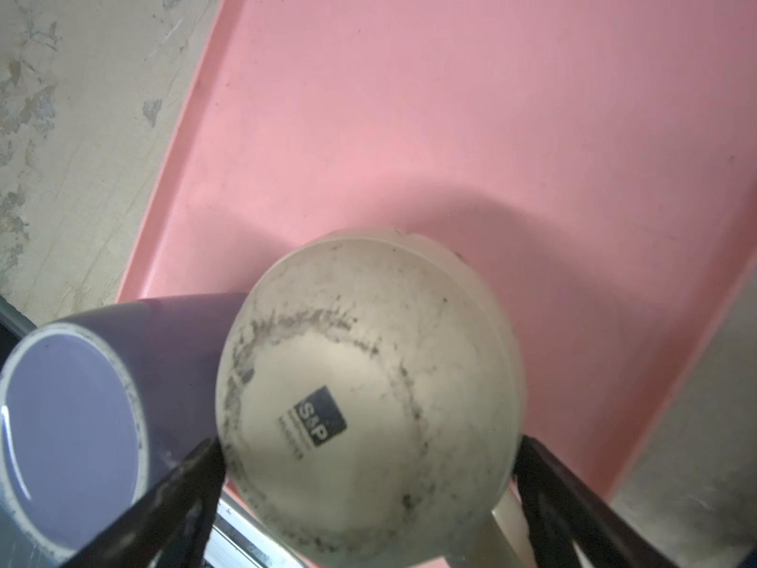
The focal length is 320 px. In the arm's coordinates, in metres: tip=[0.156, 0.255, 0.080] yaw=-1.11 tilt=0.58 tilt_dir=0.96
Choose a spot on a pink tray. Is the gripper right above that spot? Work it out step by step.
Pink tray: pixel (594, 143)
Going straight down, the gripper lands at: (366, 462)
Offset right in the image ≈ 0.082 m
Offset up in the image ≈ 0.106 m
Image right, in the arm's axes = (cos(yaw), sin(yaw)) = (cos(-1.11), sin(-1.11)) = (0.445, -0.896)
Image up, in the arm's axes = (-sin(yaw), cos(yaw)) = (0.896, 0.445)
Move = offset right × image right + offset up × image up = 0.082 × (0.445, -0.896) + 0.106 × (0.896, 0.445) = (0.131, -0.026) m
Target = tip + move = (0.156, 0.255) + (0.131, -0.026) = (0.287, 0.229) m
Length of the move = √(0.131² + (-0.026)²) = 0.134 m
Lined up (within 0.02 m)? 0.134 ≥ 0.02, so no
